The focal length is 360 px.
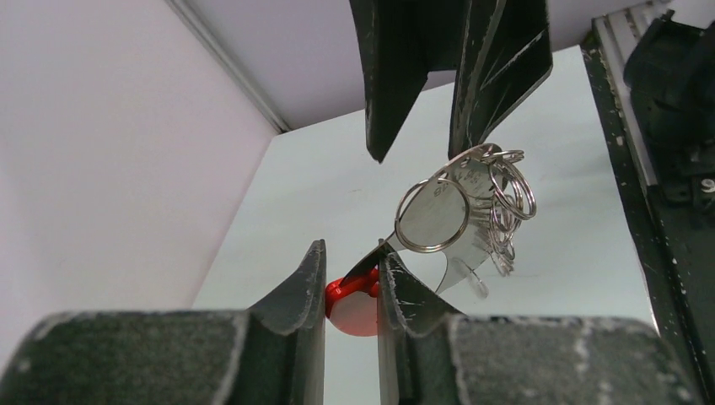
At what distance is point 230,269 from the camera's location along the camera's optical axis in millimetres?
698

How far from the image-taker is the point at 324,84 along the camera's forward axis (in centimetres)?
86.2

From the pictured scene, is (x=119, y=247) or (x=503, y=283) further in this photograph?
(x=119, y=247)

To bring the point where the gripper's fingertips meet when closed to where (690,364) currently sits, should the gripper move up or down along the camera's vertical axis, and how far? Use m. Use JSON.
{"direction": "down", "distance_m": 0.121}

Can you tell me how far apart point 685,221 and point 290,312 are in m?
0.46

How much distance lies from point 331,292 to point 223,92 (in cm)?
83.1

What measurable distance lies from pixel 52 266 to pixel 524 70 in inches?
25.38

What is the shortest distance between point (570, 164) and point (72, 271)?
733 millimetres

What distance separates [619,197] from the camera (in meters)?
0.43

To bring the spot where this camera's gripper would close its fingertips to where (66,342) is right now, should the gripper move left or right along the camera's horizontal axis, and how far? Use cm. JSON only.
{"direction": "left", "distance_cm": 2.6}

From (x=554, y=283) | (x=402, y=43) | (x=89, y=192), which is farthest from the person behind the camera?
(x=89, y=192)

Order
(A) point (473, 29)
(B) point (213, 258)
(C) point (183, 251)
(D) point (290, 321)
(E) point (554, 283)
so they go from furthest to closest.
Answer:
(B) point (213, 258), (C) point (183, 251), (E) point (554, 283), (A) point (473, 29), (D) point (290, 321)

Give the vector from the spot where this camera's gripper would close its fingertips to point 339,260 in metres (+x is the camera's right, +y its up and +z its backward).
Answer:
(-0.032, -0.073, -0.431)

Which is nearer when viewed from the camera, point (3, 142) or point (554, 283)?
point (554, 283)

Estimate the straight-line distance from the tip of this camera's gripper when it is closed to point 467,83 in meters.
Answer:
0.09

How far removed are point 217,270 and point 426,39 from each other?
2.086 ft

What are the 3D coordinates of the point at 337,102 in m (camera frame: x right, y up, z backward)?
(-0.056, 0.248, -0.896)

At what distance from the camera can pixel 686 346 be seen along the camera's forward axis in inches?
12.70

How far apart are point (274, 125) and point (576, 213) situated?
0.76 m

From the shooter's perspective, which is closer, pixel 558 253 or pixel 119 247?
pixel 558 253

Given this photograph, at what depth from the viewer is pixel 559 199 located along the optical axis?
46.4cm

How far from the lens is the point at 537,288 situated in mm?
411

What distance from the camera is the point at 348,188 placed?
0.68 metres

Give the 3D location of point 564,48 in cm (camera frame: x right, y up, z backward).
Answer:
(38.4, 29.0, -67.6)

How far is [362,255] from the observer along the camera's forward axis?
564mm

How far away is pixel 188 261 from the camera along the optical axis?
27.57 inches

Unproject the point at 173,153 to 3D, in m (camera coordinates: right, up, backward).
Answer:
(-0.365, 0.095, -0.705)
